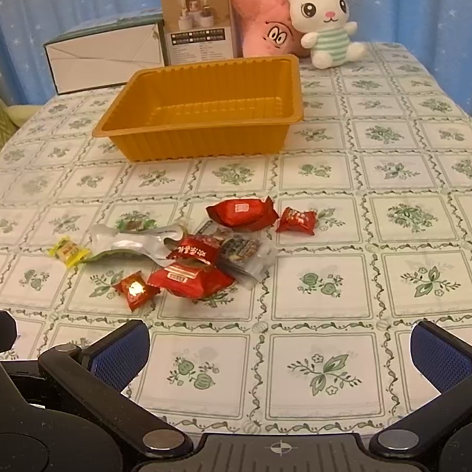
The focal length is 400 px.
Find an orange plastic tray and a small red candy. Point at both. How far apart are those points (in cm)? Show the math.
Orange plastic tray: at (238, 105), depth ≈ 62.4 cm
Small red candy: at (294, 221), depth ≈ 39.7 cm
Difference across the image ≈ 20.8 cm
Depth difference = 62.4 - 39.7 = 22.7 cm
Straight-line distance = √(difference across the image² + depth difference²) = √(20.8² + 22.7²) = 30.8 cm
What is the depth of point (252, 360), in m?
0.303
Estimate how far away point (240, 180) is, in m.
0.481
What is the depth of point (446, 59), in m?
0.913
